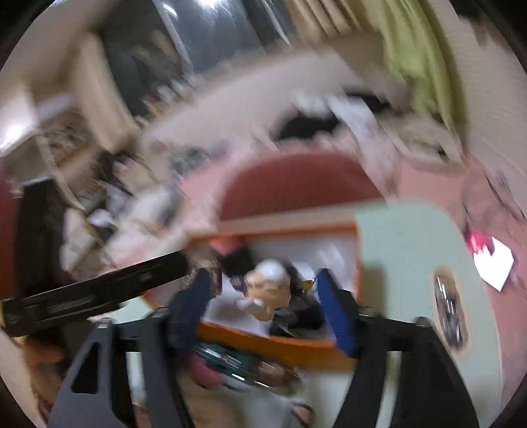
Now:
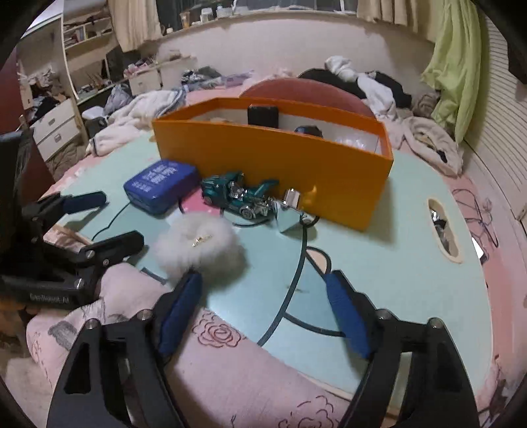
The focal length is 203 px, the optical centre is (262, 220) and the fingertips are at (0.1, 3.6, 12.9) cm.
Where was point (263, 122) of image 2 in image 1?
[236, 262]
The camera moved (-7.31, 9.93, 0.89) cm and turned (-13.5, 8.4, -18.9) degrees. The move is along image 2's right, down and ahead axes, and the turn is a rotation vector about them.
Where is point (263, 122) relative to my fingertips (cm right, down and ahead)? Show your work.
Match in image 1: (236, 262)
Lens distortion: too large to triangulate
Estimated depth ≈ 23.1 cm
Right of the camera ≈ 0.1 cm
Down from the camera ≈ -12.2 cm
From the fingertips = (right, down, depth) - fingertips = (0.1, -12.2, 23.1) - (0.1, 3.6, 12.9) = (0.0, -15.8, 10.2) cm
Would the fingertips close on that exact spot? no
